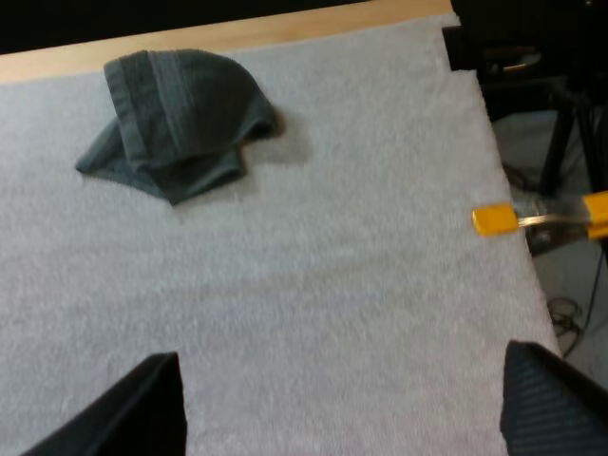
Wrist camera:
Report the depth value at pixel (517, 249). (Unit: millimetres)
approx. 472 millimetres
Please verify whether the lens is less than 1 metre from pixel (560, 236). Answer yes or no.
yes
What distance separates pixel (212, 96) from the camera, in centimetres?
approx. 53.3 centimetres
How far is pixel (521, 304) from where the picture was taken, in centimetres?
approx. 44.5 centimetres
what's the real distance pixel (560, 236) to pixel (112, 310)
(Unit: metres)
approx. 0.389 metres
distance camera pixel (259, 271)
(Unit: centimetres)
approx. 49.8 centimetres
